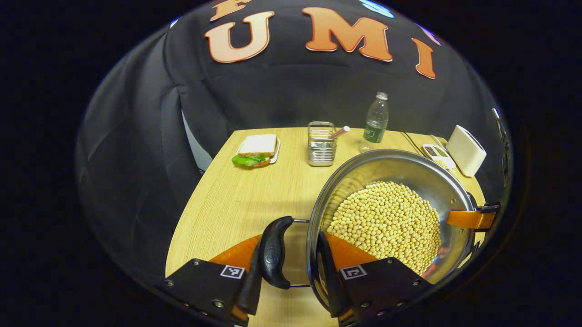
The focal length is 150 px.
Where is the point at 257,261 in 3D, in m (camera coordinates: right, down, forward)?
(-0.023, 0.076, 0.079)

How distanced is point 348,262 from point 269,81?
27.20 inches

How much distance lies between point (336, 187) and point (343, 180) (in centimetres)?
1.9

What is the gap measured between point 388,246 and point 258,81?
0.739m

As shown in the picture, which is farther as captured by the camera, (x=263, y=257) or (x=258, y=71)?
(x=258, y=71)

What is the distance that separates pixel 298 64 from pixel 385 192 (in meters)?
0.609

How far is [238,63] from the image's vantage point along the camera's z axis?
1.453 ft

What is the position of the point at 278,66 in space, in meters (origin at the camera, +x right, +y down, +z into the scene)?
(-0.051, -0.474, 0.478)

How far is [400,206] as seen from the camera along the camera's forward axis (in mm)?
190

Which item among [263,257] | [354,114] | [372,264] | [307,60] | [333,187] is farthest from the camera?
[354,114]

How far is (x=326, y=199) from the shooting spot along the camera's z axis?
0.474 ft

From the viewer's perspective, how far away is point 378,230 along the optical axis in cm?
16.8

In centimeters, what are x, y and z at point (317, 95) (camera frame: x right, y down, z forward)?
(12.1, -36.6, 58.7)

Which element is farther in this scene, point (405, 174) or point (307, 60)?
point (307, 60)

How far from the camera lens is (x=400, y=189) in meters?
0.210

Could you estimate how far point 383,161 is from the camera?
0.613ft

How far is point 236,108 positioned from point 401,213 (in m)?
0.768

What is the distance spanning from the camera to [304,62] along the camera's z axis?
1.511 feet

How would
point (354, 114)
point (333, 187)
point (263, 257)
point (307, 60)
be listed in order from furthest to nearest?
point (354, 114) > point (307, 60) > point (333, 187) > point (263, 257)

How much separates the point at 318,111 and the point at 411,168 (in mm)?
561

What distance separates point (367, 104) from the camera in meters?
0.594

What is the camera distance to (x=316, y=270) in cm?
8.4

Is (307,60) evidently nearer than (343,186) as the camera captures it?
No
